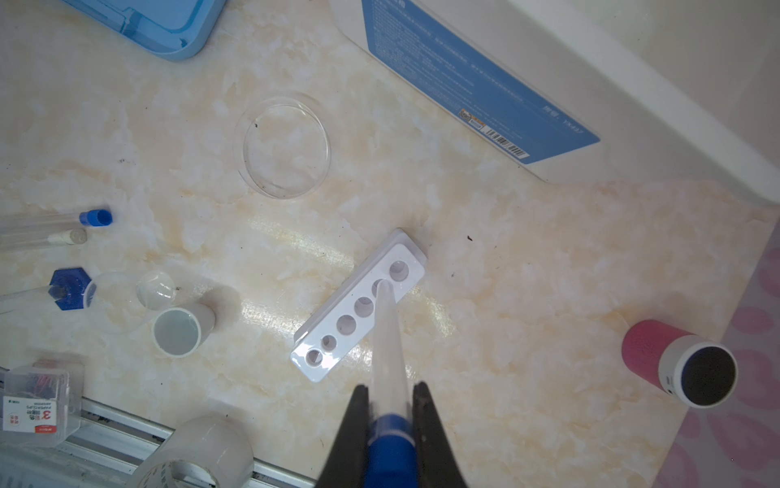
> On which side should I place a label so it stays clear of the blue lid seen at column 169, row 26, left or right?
Right.
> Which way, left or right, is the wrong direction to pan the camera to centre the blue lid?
Right.
